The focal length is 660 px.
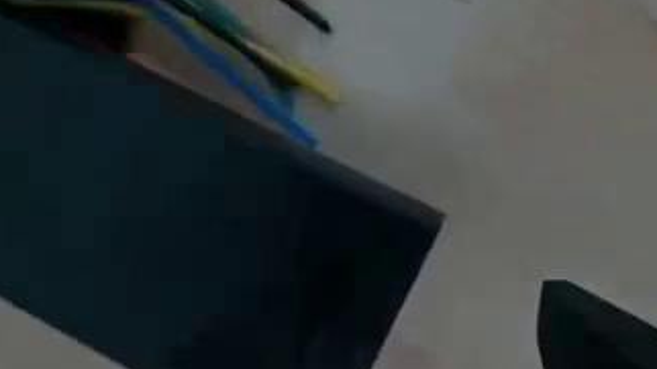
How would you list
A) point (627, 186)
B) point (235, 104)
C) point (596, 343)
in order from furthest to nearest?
1. point (235, 104)
2. point (627, 186)
3. point (596, 343)

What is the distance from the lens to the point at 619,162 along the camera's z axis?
0.427ft

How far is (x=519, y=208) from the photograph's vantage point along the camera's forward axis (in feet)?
0.46

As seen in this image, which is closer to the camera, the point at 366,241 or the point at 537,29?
the point at 366,241

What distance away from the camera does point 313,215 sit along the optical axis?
0.10 metres

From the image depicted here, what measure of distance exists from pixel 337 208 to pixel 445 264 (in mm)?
55

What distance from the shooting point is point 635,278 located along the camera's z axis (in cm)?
13.2

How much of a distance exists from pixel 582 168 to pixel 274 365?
0.08 metres

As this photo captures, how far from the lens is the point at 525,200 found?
0.453 feet

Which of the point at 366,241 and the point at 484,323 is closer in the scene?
the point at 366,241

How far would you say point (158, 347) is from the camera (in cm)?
11.1

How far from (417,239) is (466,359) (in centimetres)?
6.2

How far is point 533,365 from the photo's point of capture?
14.3 cm

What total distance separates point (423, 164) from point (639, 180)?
0.145ft

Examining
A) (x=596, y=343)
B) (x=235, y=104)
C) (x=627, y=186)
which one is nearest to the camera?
(x=596, y=343)

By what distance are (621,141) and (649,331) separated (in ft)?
0.19

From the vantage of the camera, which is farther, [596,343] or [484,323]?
[484,323]

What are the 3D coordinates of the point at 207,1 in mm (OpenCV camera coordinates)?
(-28, -42, 156)

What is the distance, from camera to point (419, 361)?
0.499 ft

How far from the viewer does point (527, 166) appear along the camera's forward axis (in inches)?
5.39

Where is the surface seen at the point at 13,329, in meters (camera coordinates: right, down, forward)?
(-0.091, 0.042, 0.195)

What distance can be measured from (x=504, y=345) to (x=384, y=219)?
6.3cm

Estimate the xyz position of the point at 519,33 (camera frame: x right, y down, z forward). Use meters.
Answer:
(0.039, -0.031, 0.133)
